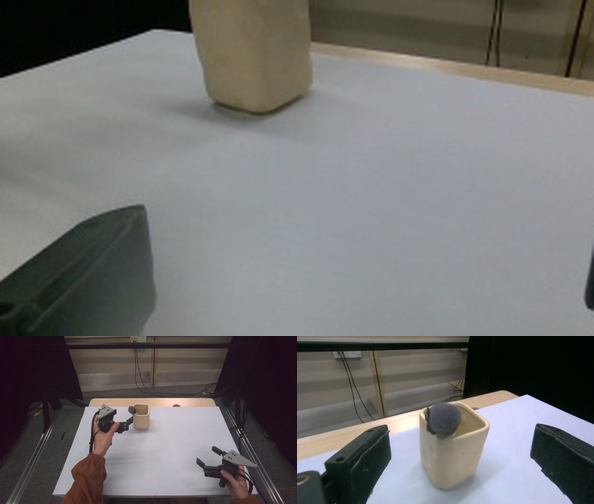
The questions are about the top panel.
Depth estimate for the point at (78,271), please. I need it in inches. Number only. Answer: 3
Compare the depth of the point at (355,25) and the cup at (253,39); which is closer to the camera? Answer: cup at (253,39)
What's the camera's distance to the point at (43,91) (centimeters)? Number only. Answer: 51
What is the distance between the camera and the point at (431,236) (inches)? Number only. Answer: 10
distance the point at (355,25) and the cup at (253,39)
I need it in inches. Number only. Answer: 55
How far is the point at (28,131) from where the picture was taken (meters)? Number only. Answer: 0.42
